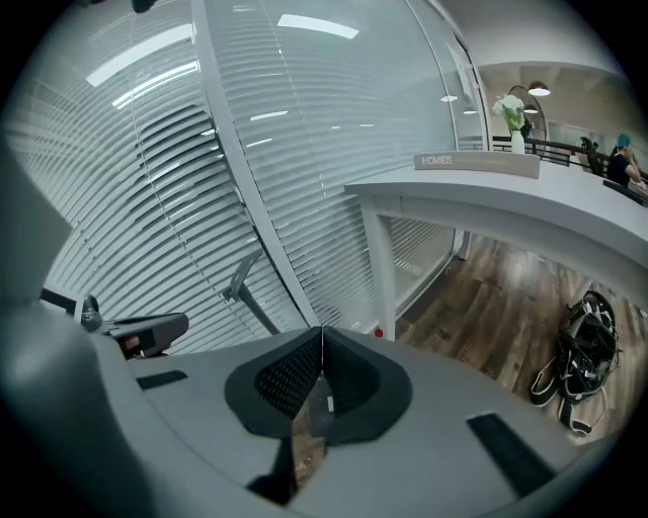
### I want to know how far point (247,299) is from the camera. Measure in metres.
0.215 m.

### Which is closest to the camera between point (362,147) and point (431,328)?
Point (362,147).

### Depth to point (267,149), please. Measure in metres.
0.258 m.

